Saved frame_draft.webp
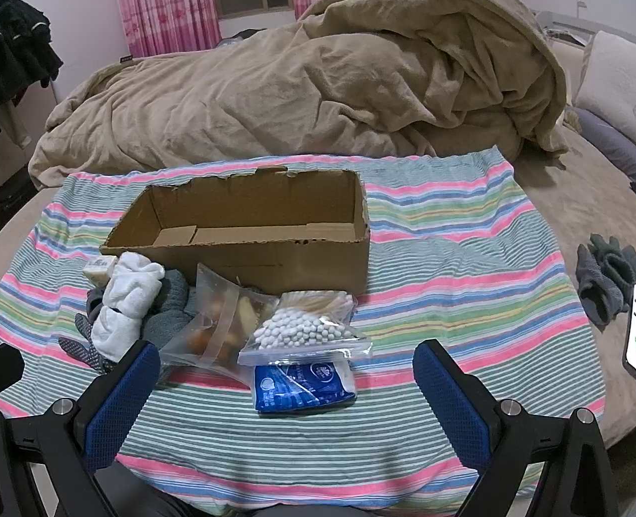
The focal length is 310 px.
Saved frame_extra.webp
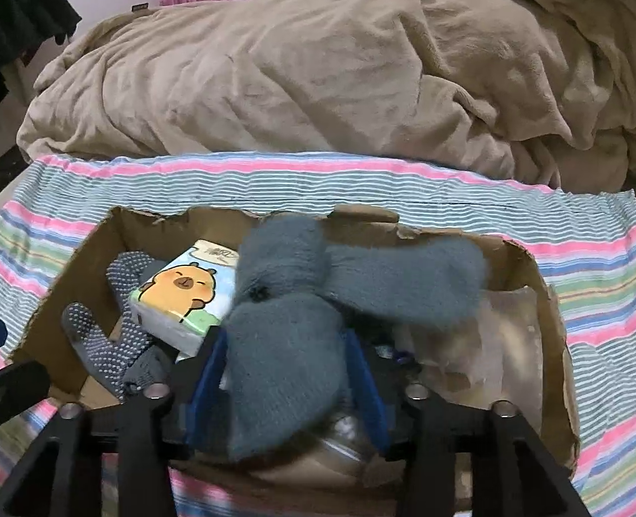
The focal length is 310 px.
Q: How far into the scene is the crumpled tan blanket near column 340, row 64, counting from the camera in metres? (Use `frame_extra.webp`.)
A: About 0.247 metres.
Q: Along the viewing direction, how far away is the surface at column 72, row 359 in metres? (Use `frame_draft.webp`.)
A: About 0.223 metres.
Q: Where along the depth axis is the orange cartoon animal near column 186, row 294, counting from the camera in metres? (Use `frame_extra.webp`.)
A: About 0.129 metres.
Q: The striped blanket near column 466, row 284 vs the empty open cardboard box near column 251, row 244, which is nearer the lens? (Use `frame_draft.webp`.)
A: The empty open cardboard box.
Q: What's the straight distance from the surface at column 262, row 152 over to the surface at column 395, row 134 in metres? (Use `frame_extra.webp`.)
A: About 0.139 metres.
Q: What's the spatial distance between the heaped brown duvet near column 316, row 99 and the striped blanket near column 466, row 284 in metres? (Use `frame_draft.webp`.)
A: About 0.342 metres.
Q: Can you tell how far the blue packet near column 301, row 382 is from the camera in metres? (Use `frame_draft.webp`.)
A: About 0.209 metres.
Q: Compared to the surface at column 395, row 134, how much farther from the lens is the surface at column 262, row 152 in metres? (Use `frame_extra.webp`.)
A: About 0.051 metres.
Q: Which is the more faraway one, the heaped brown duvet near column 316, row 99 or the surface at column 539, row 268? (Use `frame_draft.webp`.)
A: The heaped brown duvet near column 316, row 99.
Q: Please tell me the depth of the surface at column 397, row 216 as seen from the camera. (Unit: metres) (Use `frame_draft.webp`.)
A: About 0.382 metres.
